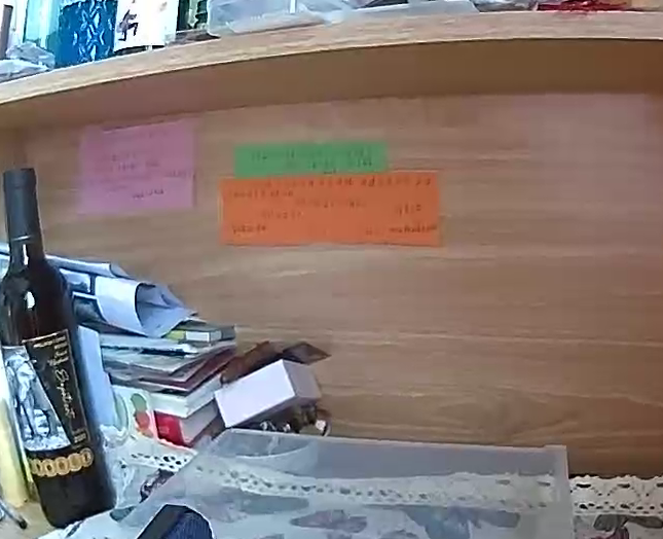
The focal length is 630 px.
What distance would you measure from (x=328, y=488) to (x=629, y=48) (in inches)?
15.50

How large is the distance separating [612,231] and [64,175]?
565mm

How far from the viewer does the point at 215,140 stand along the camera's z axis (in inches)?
23.45

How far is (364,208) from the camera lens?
561 millimetres

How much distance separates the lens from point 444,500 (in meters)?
0.482

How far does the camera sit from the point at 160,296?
59.7 centimetres

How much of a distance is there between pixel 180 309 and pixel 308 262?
5.61 inches

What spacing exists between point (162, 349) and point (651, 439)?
440mm

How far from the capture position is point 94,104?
1.581 feet

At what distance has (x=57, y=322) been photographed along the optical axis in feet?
1.557

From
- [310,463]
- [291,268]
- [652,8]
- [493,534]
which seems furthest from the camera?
[291,268]

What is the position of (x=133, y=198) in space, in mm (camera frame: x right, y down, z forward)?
(-208, -76, 636)

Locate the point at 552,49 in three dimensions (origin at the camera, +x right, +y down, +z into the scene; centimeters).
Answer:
(11.6, -12.4, 32.2)

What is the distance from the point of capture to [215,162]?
0.600 meters

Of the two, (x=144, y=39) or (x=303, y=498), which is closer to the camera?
(x=144, y=39)

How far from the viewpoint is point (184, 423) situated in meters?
0.528

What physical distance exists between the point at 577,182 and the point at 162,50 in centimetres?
34.1

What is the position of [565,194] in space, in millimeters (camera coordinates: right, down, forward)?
(193, -65, 503)

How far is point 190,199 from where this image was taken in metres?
0.615

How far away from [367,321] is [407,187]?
126 millimetres

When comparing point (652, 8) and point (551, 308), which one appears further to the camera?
point (551, 308)

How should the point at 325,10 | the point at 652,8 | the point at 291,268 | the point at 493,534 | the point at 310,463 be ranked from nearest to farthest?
the point at 652,8, the point at 325,10, the point at 493,534, the point at 310,463, the point at 291,268

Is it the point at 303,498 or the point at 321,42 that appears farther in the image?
the point at 303,498
